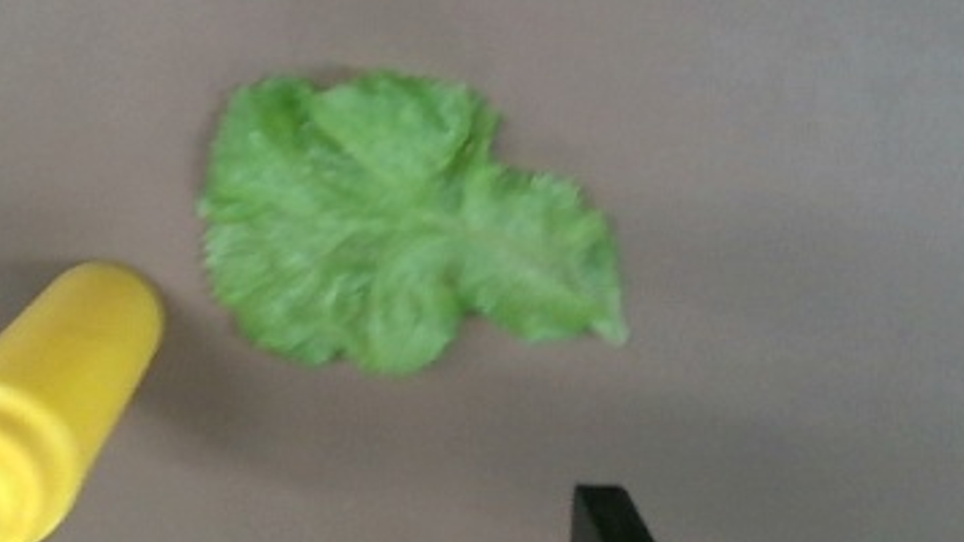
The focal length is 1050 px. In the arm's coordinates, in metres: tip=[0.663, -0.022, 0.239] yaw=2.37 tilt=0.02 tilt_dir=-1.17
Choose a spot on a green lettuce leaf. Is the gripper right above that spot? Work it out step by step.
Green lettuce leaf: pixel (369, 223)
Going straight down, the gripper lands at: (319, 222)
Offset right in the picture ≈ 0.018 m
Offset up in the picture ≈ -0.001 m
Picture right, in the arm's axes = (cos(yaw), sin(yaw)) = (cos(2.37), sin(2.37)) = (-0.717, 0.697)
Picture up, in the arm's axes = (-sin(yaw), cos(yaw)) = (-0.697, -0.717)
Move = offset right × picture right + offset up × picture up = 0.018 × (-0.717, 0.697) + (-0.001) × (-0.697, -0.717) = (-0.012, 0.013) m
New position = tip + move = (0.663, -0.022) + (-0.012, 0.013) = (0.651, -0.009) m
Distance to move = √((-0.012)² + 0.013²) = 0.018 m
Lined up (within 0.02 m)? 0.018 < 0.02, so yes
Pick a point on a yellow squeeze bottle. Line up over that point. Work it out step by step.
Yellow squeeze bottle: pixel (20, 421)
Going straight down, the gripper lands at: (319, 222)
Offset right in the picture ≈ -0.075 m
Offset up in the picture ≈ -0.028 m
Picture right, in the arm's axes = (cos(yaw), sin(yaw)) = (cos(2.37), sin(2.37)) = (-0.717, 0.697)
Picture up, in the arm's axes = (-sin(yaw), cos(yaw)) = (-0.697, -0.717)
Move = offset right × picture right + offset up × picture up = -0.075 × (-0.717, 0.697) + (-0.028) × (-0.697, -0.717) = (0.073, -0.032) m
New position = tip + move = (0.663, -0.022) + (0.073, -0.032) = (0.736, -0.054) m
Distance to move = √(0.073² + (-0.032)²) = 0.080 m
Lined up before the move (within 0.02 m)? 0.080 ≥ 0.02, so no
